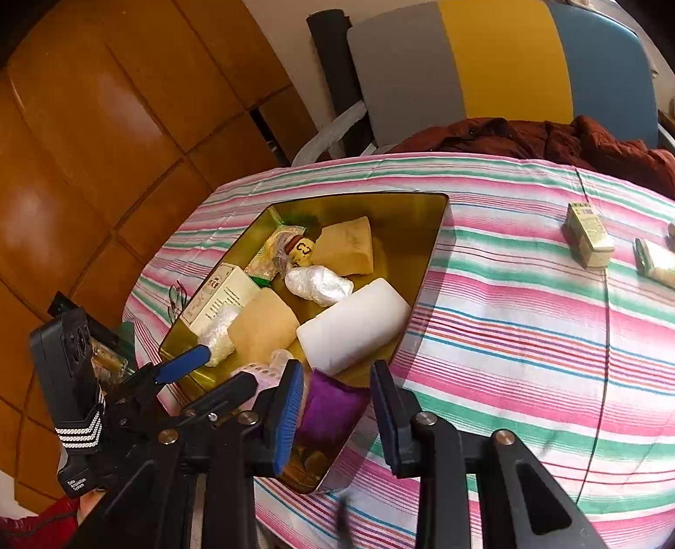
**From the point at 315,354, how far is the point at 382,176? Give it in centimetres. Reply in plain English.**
About 31.5 cm, straight-line.

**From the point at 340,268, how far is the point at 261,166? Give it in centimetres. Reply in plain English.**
About 103.9 cm, straight-line.

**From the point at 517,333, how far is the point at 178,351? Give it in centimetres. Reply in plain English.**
About 37.8 cm, straight-line.

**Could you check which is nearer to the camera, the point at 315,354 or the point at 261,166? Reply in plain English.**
It looks like the point at 315,354 is nearer.

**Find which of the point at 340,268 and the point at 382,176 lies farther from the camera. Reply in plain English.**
That would be the point at 382,176.

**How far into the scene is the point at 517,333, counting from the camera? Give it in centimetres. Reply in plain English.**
Roughly 17.7 cm from the viewpoint.

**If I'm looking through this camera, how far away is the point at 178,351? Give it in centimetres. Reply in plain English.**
Depth: 29.7 cm.

